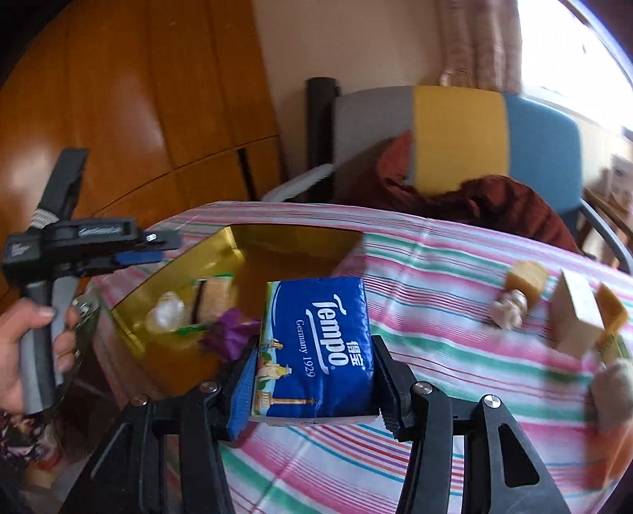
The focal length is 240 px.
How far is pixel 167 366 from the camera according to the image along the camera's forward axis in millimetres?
242

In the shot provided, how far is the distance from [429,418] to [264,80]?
1.676m

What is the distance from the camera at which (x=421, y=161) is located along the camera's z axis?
2.647 ft

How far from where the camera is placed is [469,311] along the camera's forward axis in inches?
9.19

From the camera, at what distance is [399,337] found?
227 millimetres

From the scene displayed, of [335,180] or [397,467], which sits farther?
[335,180]

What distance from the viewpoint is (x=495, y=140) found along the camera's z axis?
1.976 feet

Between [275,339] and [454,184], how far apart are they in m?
0.945

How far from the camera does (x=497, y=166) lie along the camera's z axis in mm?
638

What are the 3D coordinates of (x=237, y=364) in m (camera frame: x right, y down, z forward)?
(-0.031, 0.036, 0.091)

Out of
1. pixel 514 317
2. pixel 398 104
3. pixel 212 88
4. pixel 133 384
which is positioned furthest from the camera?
pixel 212 88

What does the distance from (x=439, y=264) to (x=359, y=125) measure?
0.858 meters

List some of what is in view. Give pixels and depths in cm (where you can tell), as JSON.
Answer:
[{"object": "grey sock", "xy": [611, 392]}, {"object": "white box", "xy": [574, 316]}, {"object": "gold tray", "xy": [131, 316], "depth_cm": 29.5}, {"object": "striped tablecloth", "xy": [415, 316], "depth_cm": 24.6}, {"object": "clear crumpled wrapper", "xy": [166, 316]}, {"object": "blue Tempo tissue pack", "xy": [319, 348], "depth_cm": 10.1}]

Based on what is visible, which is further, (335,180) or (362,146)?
(335,180)

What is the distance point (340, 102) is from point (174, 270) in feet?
3.297

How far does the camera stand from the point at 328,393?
0.288 ft

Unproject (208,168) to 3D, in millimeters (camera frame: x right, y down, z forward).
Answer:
(-513, -521, 1012)

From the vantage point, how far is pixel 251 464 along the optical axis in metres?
0.142
